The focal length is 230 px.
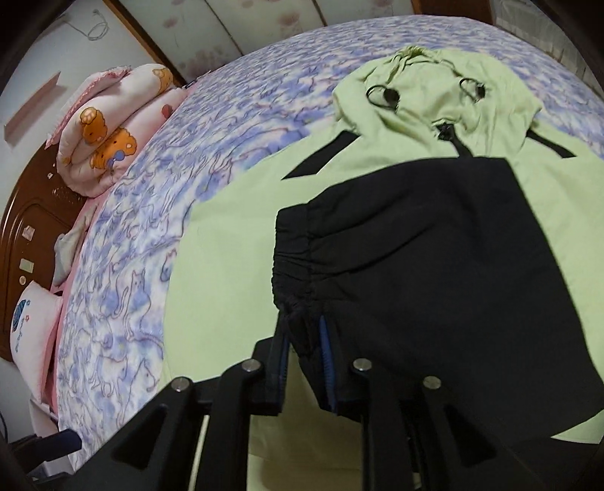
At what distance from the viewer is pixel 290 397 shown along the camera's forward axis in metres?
0.113

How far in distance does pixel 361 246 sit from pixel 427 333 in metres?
0.064

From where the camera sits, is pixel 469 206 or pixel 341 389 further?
pixel 469 206

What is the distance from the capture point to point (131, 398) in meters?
0.189

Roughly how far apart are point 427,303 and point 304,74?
0.468 metres

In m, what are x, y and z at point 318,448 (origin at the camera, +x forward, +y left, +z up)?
(0.096, -0.009, -0.104)

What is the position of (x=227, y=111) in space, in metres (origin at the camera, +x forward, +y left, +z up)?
(0.405, 0.161, 0.318)

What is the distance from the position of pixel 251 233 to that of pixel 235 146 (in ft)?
0.619

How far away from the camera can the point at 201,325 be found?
6.26 inches

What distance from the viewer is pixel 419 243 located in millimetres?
126

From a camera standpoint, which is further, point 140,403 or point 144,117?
point 144,117

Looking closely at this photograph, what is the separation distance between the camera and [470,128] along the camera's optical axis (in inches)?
6.13

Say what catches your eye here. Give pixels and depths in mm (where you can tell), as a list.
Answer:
- black sleeve (435,245): 121 mm
- rolled pink quilt (113,128)
- wooden headboard (27,218)

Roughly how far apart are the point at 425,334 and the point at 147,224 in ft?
1.313

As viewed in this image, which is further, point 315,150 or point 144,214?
point 144,214

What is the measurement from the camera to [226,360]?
13.9 centimetres

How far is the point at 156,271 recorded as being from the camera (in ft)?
0.838

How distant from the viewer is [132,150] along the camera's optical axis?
640 mm
